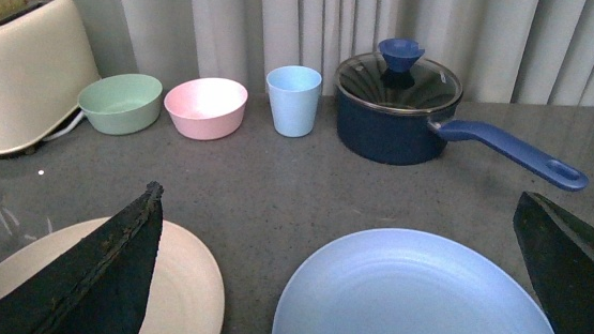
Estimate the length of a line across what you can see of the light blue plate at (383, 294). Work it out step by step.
True size ~ 21.2 cm
Edge pixels: (283, 294), (527, 294)
Size in pixels = 527 - 283 = 244 px
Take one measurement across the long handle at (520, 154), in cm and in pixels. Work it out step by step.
True size ~ 15.8 cm
Edge pixels: (444, 122), (587, 182)
Size in pixels = sqrt((587 - 444)**2 + (182 - 122)**2) = 155 px
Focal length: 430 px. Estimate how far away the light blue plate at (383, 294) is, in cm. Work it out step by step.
Distance = focal length * true size / size in pixels = 430 * 21.2 / 244 = 37.4 cm
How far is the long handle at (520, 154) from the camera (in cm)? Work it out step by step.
Distance = focal length * true size / size in pixels = 430 * 15.8 / 155 = 43.8 cm
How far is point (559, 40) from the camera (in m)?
0.618
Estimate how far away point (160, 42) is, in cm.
70.4
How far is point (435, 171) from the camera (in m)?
0.542
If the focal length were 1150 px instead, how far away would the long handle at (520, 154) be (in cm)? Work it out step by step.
Distance = focal length * true size / size in pixels = 1150 * 15.8 / 155 = 117.2 cm
